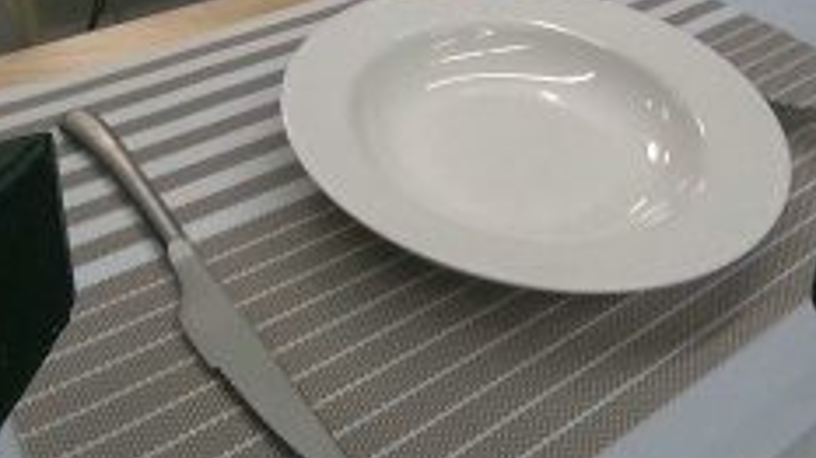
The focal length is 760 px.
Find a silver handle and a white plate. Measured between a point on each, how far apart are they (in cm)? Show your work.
Silver handle: at (85, 127), depth ≈ 34.8 cm
White plate: at (523, 127), depth ≈ 36.2 cm
Offset in the image plane ≈ 20.3 cm
Depth offset = 36.2 - 34.8 = 1.4 cm
Total distance = √(offset in the image plane² + depth offset²) = √(20.3² + 1.4²) = 20.3 cm
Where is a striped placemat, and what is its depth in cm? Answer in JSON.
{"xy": [478, 382], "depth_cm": 26.1}
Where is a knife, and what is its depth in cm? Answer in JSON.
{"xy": [232, 351], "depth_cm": 26.3}
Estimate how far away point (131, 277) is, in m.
0.290
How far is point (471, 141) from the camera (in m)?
0.352
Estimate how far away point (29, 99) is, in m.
0.375
